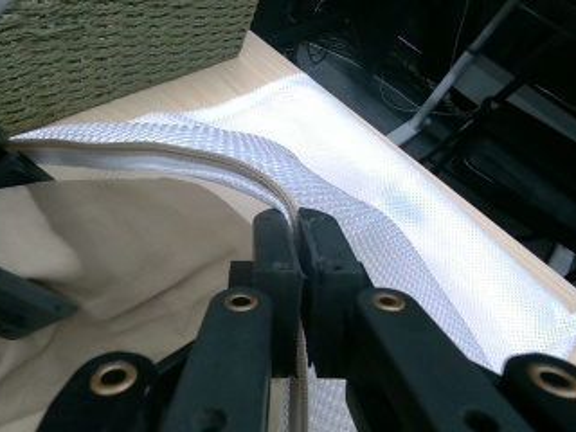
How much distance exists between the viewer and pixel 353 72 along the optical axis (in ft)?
6.162

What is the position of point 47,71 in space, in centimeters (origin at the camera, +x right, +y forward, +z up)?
(-17.7, 27.3, 10.7)

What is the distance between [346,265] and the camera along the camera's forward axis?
81 millimetres

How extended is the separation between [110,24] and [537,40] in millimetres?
1474

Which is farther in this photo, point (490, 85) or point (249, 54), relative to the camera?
point (490, 85)

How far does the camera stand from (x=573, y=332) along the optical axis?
1.262 ft

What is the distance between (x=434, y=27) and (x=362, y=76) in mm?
356

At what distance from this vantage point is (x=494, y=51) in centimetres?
144.5

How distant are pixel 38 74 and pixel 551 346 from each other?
1.553 ft

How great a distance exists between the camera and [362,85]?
1.843m

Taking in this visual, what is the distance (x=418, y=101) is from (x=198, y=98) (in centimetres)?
174.8

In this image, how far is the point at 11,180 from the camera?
159 mm

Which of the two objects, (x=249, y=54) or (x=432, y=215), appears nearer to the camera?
(x=432, y=215)

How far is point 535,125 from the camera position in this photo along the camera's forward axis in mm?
1143

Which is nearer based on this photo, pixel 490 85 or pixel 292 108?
pixel 292 108

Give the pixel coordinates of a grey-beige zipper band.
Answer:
[170,152]

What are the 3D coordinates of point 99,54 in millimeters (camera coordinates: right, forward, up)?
(-151, 301, 129)

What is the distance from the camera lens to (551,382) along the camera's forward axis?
59mm
